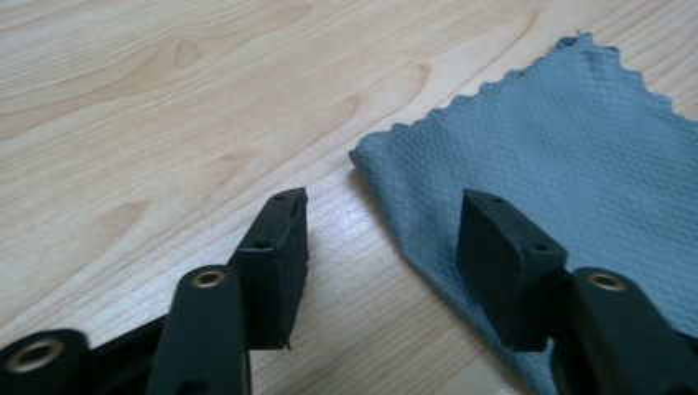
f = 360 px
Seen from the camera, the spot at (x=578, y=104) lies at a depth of 13.7cm.
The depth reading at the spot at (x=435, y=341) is 9.8cm.
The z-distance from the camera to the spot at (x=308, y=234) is 11.2cm.
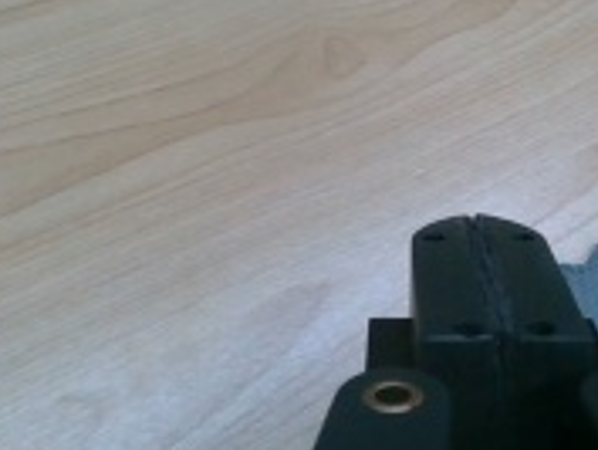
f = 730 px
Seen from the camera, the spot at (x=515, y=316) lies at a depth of 8.5cm.
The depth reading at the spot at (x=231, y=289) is 16.2cm.
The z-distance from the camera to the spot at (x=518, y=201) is 17.3cm.
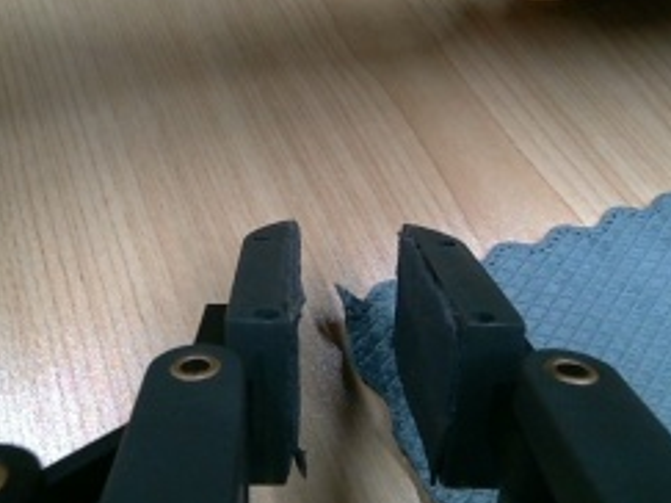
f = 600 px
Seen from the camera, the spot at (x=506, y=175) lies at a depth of 13.6cm.
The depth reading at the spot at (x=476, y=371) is 7.4cm.
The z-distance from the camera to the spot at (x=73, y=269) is 11.4cm.
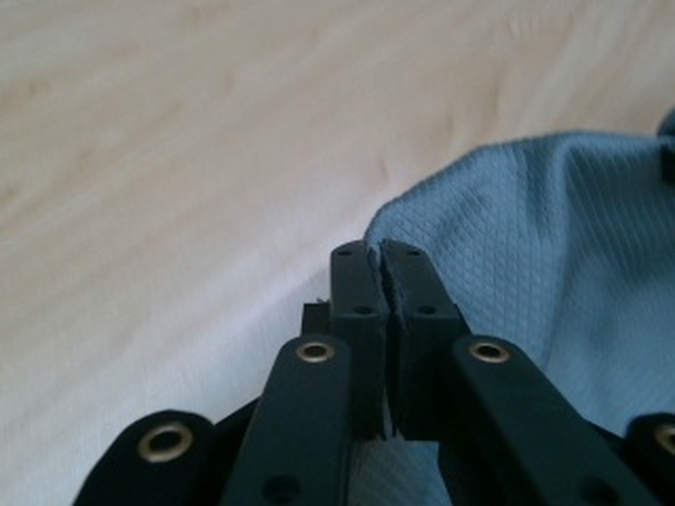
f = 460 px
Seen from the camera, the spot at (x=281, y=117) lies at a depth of 23.0cm.
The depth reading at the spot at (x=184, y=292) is 17.3cm.
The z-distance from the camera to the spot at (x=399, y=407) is 8.1cm.
